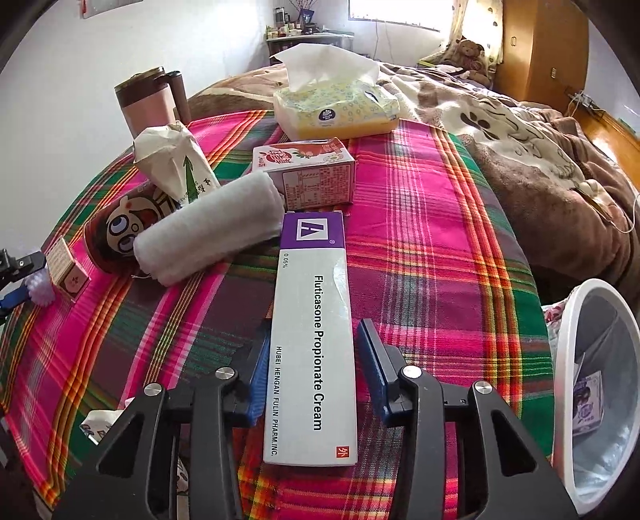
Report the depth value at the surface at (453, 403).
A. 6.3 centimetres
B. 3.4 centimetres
A
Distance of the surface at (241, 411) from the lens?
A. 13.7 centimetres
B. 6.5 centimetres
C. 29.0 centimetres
B
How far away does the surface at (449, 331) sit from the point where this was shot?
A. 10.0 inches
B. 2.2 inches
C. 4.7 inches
C
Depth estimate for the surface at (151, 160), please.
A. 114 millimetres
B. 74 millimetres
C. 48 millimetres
A
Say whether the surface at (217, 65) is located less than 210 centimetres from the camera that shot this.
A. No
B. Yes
B
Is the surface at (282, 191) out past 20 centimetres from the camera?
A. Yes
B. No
B
